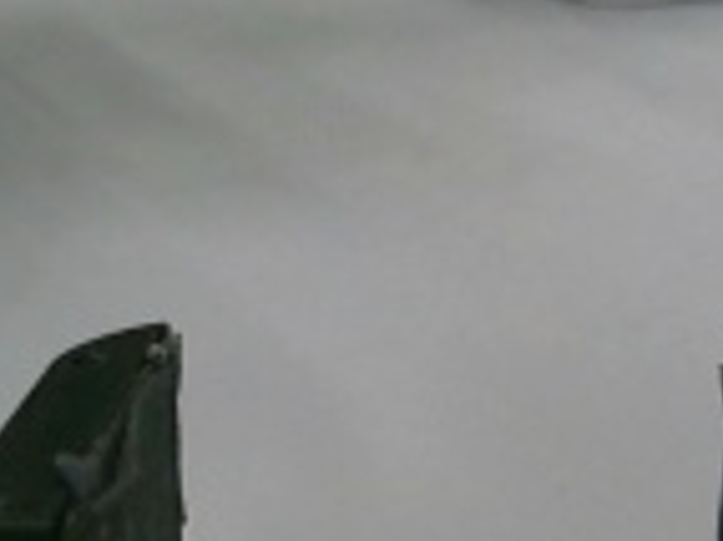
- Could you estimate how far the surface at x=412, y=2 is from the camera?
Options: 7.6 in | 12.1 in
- 12.1 in
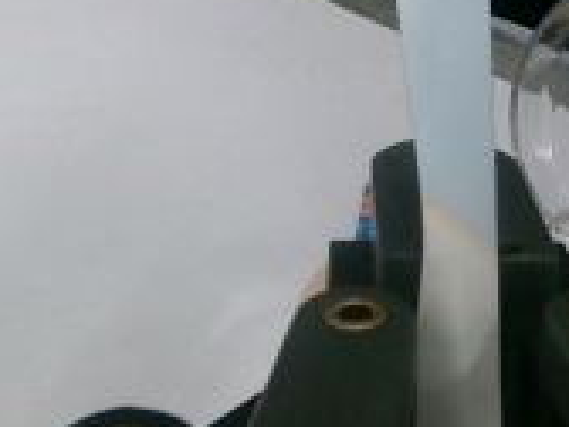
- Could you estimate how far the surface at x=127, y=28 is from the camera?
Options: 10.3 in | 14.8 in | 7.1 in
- 14.8 in
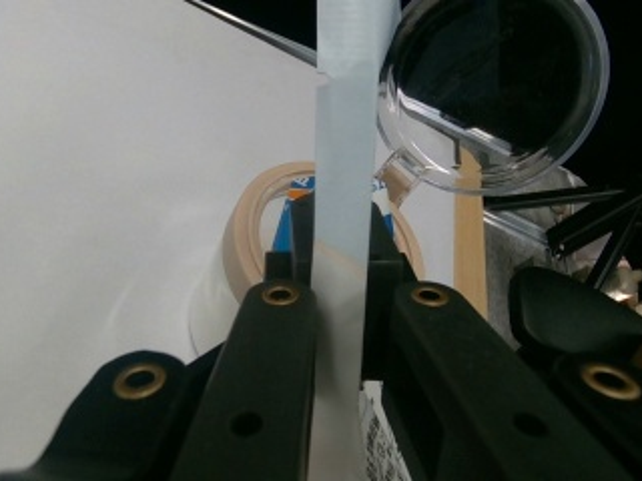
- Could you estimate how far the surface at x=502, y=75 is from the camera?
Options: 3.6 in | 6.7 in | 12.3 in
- 6.7 in
